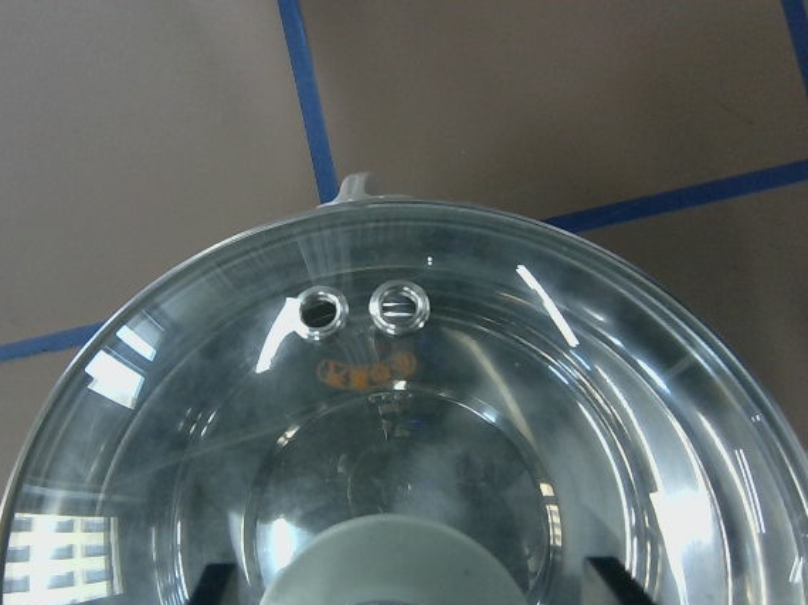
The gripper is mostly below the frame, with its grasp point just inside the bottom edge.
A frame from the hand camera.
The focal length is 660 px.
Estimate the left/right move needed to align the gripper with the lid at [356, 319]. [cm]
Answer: 1.3 centimetres to the left
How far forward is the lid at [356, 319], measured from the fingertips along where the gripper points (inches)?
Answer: Around 2.5 inches
